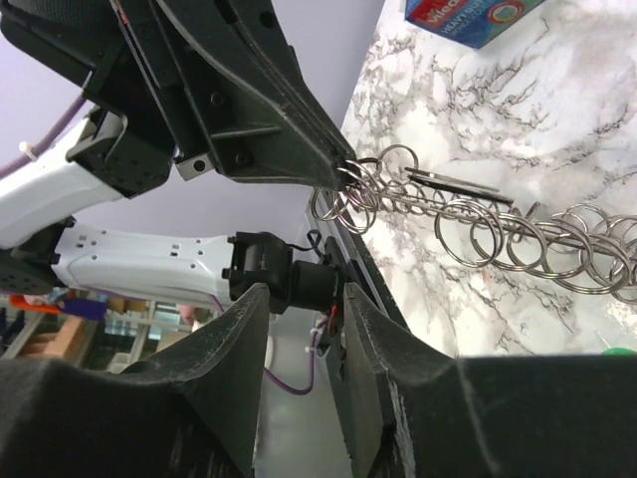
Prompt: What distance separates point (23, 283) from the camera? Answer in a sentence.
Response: The depth of point (23, 283) is 42.5 cm.

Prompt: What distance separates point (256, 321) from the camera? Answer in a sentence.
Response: The depth of point (256, 321) is 12.2 cm.

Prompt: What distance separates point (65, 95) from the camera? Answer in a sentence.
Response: The depth of point (65, 95) is 60.5 cm.

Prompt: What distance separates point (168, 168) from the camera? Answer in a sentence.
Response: The depth of point (168, 168) is 29.7 cm.

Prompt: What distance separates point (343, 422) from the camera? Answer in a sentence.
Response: The depth of point (343, 422) is 42.9 cm.

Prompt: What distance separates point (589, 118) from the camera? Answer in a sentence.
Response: The depth of point (589, 118) is 21.9 cm.

